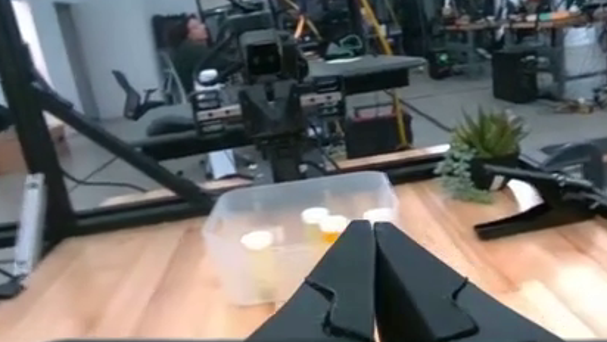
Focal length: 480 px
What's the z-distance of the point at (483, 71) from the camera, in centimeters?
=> 517.1
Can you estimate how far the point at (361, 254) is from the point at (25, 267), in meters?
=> 0.693
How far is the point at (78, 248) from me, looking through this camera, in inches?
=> 28.1
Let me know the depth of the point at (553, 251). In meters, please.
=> 0.490
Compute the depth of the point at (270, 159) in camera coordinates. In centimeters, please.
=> 72.9
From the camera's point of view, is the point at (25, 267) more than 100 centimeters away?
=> no
